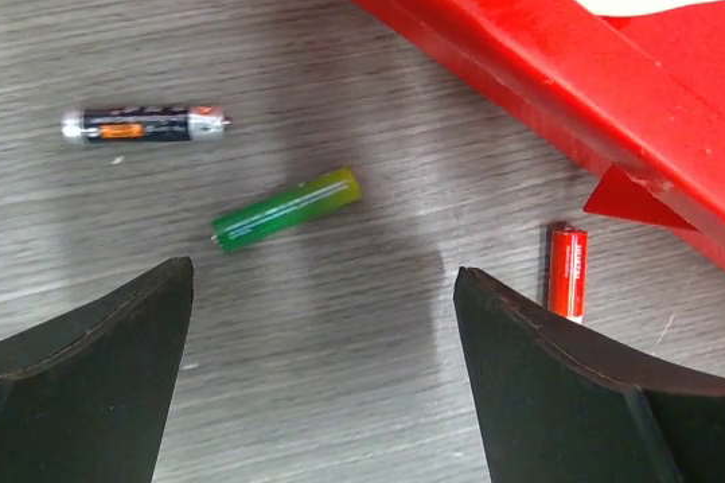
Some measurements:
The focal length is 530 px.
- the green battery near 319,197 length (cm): 4
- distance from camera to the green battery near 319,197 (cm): 15
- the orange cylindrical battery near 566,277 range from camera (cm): 16
